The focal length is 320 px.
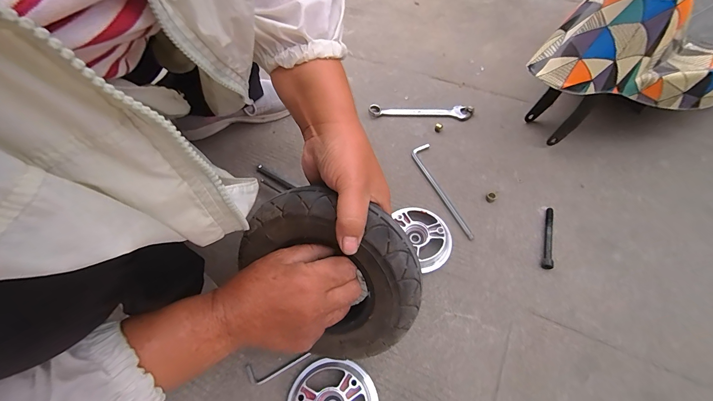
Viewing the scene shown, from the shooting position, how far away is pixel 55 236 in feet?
0.35

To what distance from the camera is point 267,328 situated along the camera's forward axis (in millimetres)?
260

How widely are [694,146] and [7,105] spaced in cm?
83.0

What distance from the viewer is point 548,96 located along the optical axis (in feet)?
1.81

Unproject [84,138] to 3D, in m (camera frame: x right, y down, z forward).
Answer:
(-0.104, -0.024, 0.122)

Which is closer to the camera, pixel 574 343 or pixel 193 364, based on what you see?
pixel 193 364

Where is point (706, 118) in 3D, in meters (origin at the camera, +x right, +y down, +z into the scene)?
(0.646, -0.151, 0.584)

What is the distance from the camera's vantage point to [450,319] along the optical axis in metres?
0.42

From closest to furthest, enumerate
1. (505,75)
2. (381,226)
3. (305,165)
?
(381,226) < (305,165) < (505,75)

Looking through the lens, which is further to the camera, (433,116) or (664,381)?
(433,116)

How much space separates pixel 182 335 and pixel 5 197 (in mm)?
173

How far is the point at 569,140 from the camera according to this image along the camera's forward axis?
0.56 metres

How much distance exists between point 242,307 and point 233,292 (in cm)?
1.5

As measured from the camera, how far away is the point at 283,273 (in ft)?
0.85

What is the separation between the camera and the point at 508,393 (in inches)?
14.88

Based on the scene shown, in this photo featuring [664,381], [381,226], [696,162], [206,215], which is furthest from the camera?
[696,162]

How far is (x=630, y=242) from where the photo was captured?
0.46 meters

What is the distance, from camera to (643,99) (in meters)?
0.47

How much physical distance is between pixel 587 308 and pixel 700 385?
12.8cm

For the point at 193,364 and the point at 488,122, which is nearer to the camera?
the point at 193,364

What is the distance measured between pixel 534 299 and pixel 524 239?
0.09 m

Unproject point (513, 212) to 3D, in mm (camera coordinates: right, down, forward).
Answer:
(248, 19, 499)

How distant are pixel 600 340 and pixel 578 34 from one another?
395 millimetres
